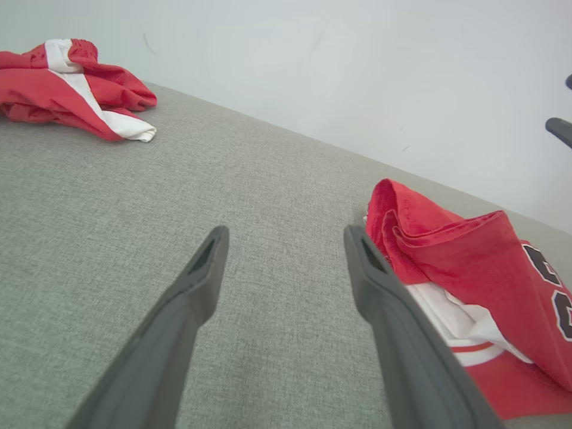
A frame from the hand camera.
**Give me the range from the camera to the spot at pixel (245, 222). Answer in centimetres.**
The camera is 22.8 centimetres from the spot at pixel (245, 222).

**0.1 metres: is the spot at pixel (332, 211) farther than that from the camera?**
Yes.

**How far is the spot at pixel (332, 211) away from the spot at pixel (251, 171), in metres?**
~0.087 metres

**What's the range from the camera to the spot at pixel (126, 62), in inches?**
21.5 inches or so.

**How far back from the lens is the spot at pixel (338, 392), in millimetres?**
About 161 millimetres from the camera.

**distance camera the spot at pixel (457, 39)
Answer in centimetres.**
Around 51.4 centimetres.

